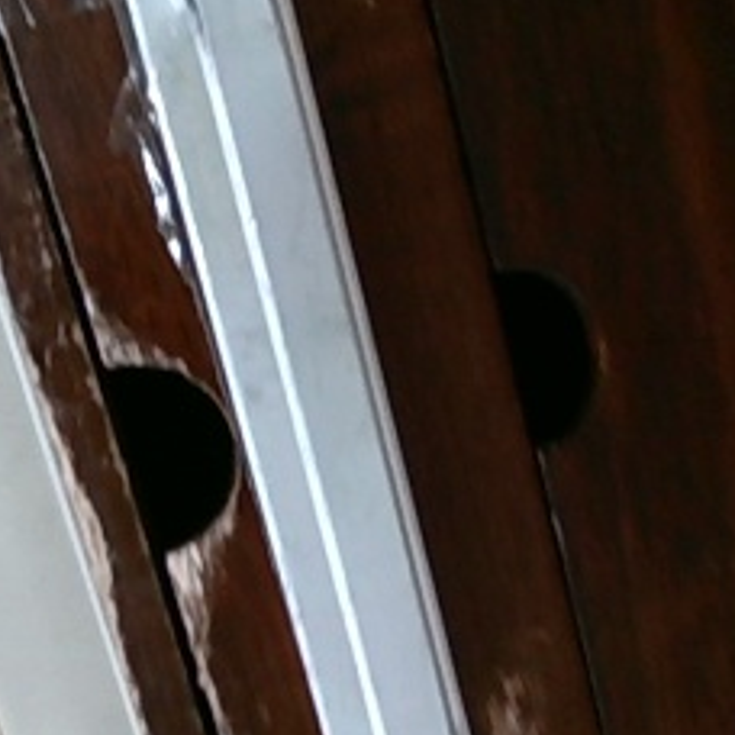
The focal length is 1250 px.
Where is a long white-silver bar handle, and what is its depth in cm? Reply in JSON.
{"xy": [298, 356], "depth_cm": 24.0}
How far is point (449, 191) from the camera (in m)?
0.26
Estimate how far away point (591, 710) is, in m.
0.28
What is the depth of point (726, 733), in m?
0.29
